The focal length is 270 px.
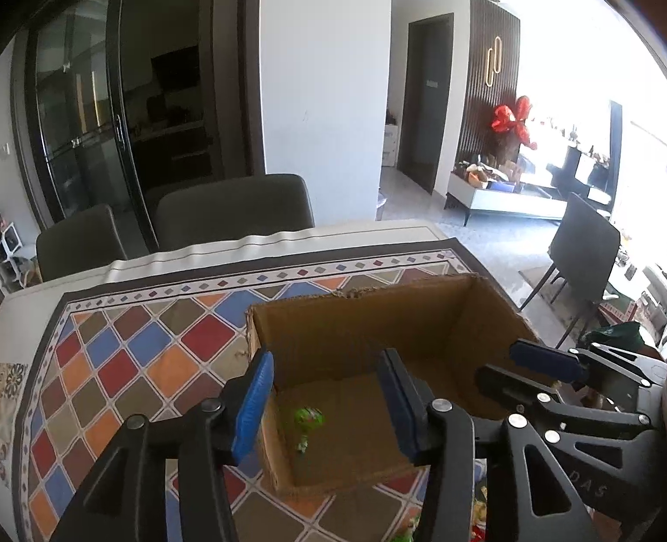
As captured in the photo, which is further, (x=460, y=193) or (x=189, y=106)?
(x=189, y=106)

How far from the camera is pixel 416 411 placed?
0.07m

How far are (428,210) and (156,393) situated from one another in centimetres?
251.1

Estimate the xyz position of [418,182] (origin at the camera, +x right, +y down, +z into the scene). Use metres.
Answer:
(1.030, -1.074, 2.994)

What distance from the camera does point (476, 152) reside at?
6.970 ft

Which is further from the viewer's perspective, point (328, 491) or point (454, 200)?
point (454, 200)

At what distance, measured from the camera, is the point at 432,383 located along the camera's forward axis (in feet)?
0.98

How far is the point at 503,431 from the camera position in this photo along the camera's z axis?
6.1 centimetres

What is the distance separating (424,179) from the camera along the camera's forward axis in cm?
287.7

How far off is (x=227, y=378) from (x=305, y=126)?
3.733 ft

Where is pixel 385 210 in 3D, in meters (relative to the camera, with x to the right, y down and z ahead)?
(0.470, -0.551, 2.332)

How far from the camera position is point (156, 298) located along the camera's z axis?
0.41 metres

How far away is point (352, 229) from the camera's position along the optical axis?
604mm

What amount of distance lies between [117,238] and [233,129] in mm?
866

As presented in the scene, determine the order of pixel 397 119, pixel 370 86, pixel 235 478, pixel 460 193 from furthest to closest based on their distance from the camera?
pixel 397 119 > pixel 460 193 > pixel 370 86 > pixel 235 478

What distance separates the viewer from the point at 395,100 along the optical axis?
293.9 cm

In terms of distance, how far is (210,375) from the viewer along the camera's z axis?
1.001 ft

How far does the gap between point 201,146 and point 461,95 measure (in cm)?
273.2

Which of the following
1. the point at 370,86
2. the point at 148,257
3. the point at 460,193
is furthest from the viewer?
the point at 460,193

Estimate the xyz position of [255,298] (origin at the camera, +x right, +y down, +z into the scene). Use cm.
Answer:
(-12.7, 4.4, 42.2)

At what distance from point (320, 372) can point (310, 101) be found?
1.16 m

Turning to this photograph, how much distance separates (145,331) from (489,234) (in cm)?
251.0

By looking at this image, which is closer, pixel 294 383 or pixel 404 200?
pixel 294 383
